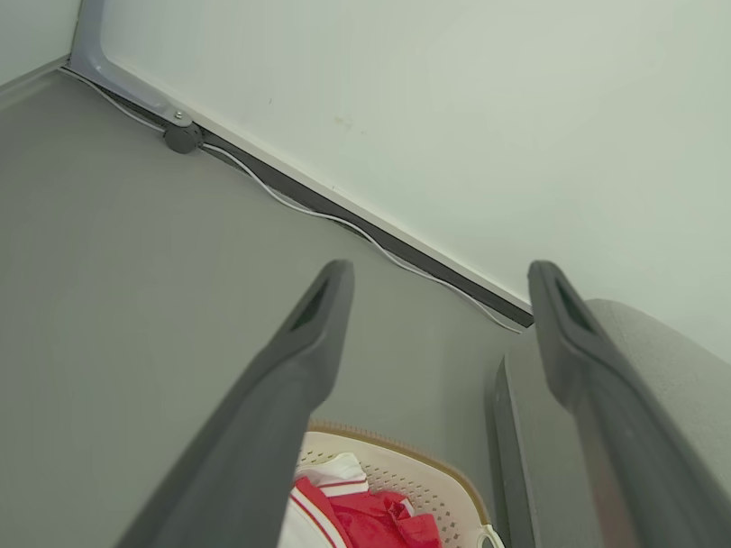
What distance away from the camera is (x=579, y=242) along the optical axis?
0.871 m

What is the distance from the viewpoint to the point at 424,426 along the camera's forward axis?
72.0 centimetres

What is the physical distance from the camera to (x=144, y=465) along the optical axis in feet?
1.660

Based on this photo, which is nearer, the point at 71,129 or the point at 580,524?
the point at 580,524

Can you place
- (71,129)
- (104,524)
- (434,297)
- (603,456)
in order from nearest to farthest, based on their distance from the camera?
1. (603,456)
2. (104,524)
3. (71,129)
4. (434,297)

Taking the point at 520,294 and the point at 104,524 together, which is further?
the point at 520,294

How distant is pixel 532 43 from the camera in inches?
25.13

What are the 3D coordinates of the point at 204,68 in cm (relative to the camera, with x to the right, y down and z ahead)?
(-27.1, -34.8, 75.8)

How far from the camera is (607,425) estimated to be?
2.44 inches

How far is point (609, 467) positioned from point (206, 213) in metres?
0.774

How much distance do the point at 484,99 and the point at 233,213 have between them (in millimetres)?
476

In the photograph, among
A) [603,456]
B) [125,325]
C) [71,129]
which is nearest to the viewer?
[603,456]

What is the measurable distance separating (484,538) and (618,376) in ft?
1.695

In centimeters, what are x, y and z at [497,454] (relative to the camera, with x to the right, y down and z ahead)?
(23.3, 31.8, 75.9)

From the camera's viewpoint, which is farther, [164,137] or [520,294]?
[520,294]

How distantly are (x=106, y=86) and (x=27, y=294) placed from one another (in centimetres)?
38.4

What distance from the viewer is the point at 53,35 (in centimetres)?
66.7

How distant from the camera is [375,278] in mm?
887

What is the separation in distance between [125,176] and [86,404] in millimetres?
371

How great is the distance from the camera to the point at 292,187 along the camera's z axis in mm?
882

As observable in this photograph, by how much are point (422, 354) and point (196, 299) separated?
1.302 ft

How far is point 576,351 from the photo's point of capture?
0.073m

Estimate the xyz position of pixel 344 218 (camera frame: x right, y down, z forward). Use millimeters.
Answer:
(-40, -116, 918)
